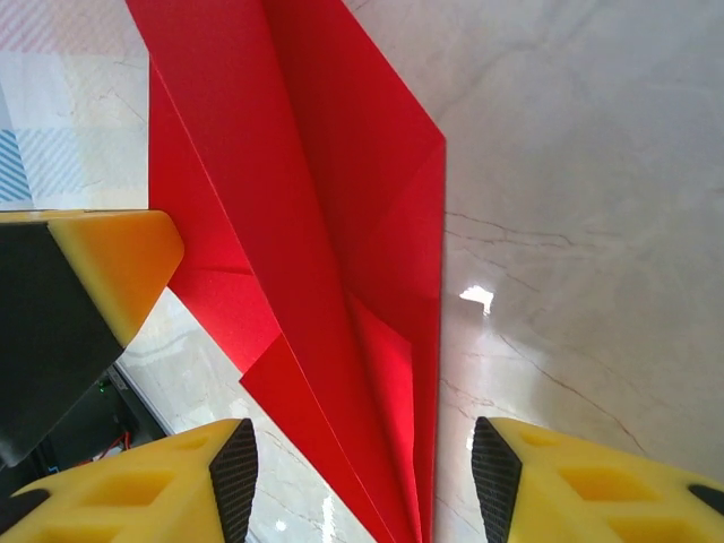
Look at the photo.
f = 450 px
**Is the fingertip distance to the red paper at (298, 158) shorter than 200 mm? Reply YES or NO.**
YES

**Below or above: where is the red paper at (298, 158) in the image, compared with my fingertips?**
above

